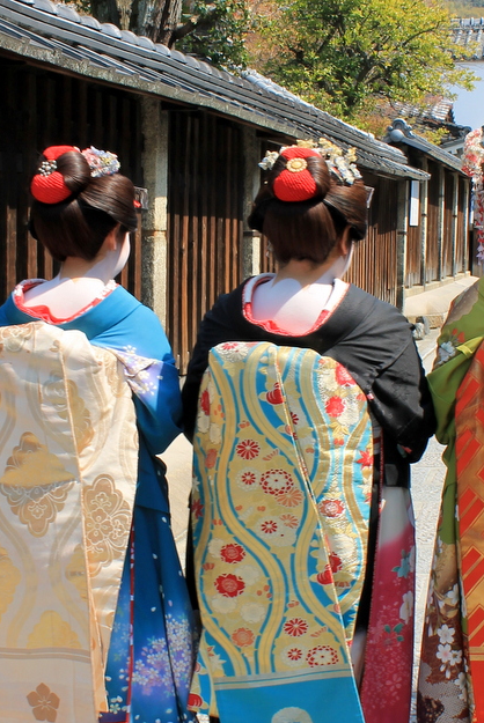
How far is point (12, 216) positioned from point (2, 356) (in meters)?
3.20

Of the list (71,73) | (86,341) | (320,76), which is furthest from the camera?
(320,76)

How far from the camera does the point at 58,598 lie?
2.57m

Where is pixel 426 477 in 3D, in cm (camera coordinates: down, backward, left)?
(86, -725, -137)

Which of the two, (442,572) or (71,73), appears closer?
(442,572)

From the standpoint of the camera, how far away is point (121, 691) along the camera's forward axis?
269 centimetres

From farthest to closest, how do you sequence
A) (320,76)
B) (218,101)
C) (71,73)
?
(320,76), (218,101), (71,73)

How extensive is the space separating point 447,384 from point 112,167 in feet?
3.61

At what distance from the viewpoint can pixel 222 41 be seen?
18986mm

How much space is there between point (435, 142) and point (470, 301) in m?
24.5

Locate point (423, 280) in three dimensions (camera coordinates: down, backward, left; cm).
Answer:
(-184, -2230, -413)

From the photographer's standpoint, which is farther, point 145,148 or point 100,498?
point 145,148

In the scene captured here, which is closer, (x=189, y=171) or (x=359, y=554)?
(x=359, y=554)

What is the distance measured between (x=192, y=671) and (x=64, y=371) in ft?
3.05

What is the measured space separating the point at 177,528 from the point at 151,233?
2.50 metres

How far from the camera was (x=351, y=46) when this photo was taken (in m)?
22.4

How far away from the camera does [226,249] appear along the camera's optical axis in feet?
29.6

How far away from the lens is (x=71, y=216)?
2.68 m

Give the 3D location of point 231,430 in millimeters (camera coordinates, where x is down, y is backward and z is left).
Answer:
(181, -2551, 28)

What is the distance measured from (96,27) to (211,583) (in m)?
6.59

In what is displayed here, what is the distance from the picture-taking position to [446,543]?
8.74ft

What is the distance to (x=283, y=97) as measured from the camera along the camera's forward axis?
14328 mm

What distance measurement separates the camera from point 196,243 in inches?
326
